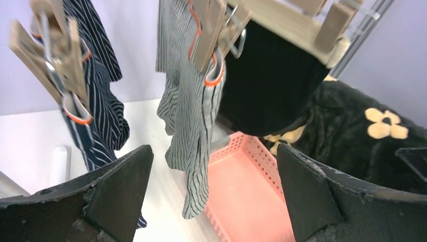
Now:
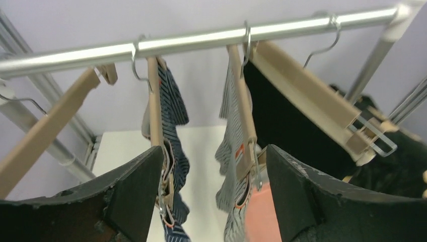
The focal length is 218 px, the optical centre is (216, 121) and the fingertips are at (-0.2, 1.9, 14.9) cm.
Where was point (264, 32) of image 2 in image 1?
out of view
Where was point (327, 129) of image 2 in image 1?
[291, 36]
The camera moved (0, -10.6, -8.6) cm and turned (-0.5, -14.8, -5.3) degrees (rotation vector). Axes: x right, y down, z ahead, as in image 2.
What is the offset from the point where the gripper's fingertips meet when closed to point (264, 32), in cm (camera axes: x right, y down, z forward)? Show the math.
In image 1: out of view, so can't triangulate
Depth ≈ 24.0 cm
Right of the camera = (x - centre x) * depth / focal length = (264 - 216) * 24.0 / 218 = 5.3 cm
Down from the camera = (y - centre y) * depth / focal length = (32 - 121) * 24.0 / 218 = -9.8 cm
Offset = (right, down, depth) - fingertips = (5.3, -9.8, 24.0) - (-0.2, 1.9, 14.9) = (5.5, -11.7, 9.1) cm
Between the fingers? no
